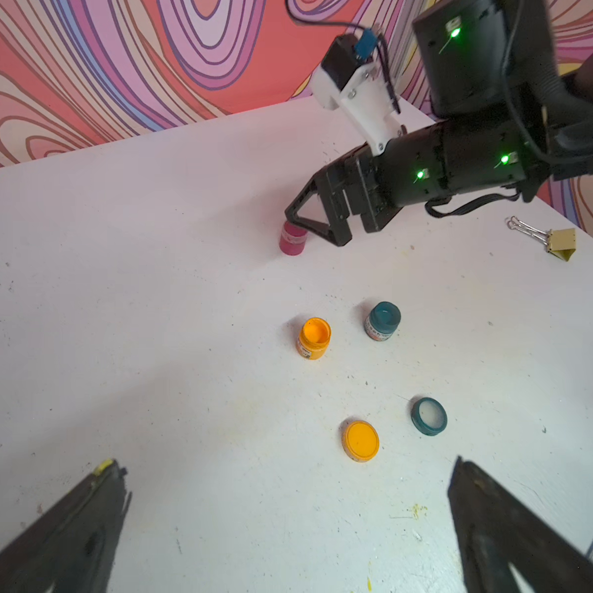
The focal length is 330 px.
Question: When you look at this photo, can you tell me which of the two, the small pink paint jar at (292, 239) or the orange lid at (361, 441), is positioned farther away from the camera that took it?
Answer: The small pink paint jar.

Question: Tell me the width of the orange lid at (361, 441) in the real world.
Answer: 34 mm.

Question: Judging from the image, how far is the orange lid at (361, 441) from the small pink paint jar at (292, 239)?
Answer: 226 mm.

